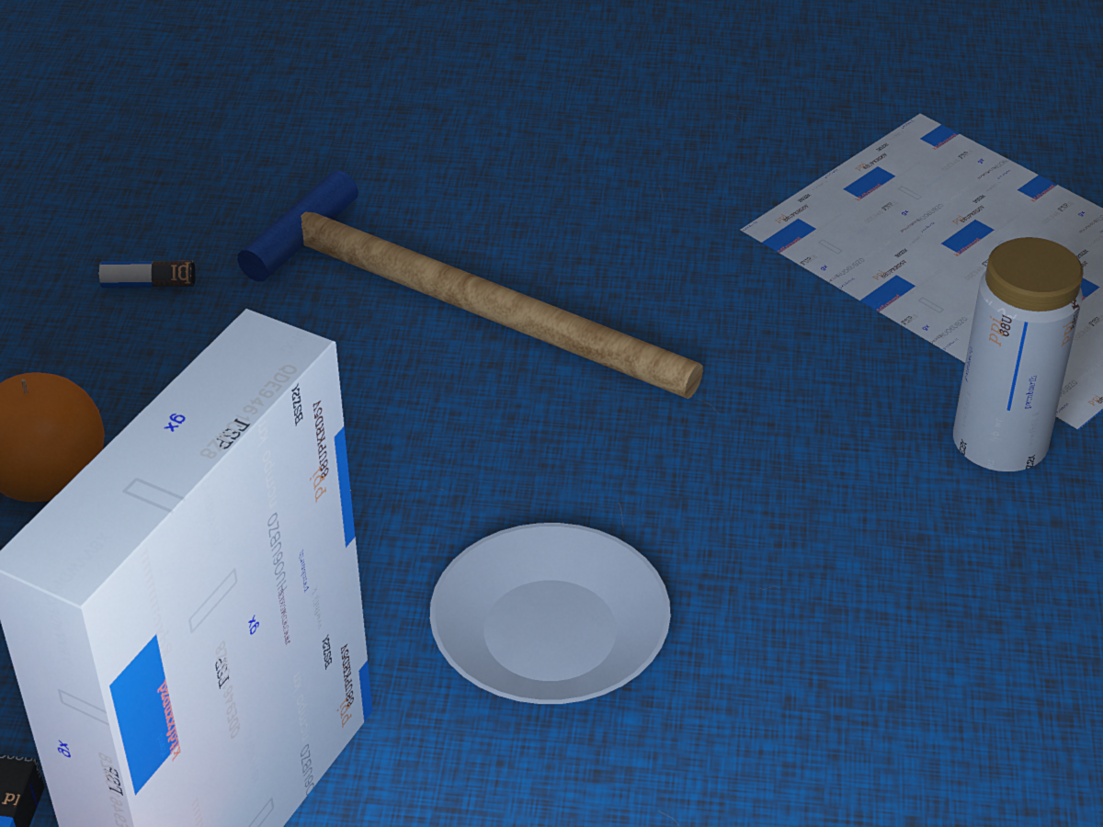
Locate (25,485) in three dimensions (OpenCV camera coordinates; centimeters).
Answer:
(-32.3, 4.4, 125.6)

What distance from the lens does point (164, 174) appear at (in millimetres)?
1550

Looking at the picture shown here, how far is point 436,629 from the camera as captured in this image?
118.9 cm

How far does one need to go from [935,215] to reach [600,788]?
57.5 centimetres

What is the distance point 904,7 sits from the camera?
67.56 inches

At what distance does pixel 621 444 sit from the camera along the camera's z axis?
1.33 meters

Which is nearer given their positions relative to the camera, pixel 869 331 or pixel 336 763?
pixel 336 763

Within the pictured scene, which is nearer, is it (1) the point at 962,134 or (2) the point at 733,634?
(2) the point at 733,634

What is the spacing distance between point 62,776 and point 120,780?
0.144ft

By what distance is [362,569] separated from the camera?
1254 millimetres

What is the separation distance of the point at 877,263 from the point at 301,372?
0.62 metres

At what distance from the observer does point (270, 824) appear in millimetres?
1099

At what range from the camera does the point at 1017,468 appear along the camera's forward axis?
1303 mm

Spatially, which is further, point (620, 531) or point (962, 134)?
point (962, 134)

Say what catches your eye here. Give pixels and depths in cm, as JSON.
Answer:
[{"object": "plate", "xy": [550, 613], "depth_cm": 122.2}]

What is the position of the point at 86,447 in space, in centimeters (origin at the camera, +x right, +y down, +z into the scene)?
(-28.7, 2.1, 126.6)

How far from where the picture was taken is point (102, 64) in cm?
165.8

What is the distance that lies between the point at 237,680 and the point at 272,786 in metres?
0.10
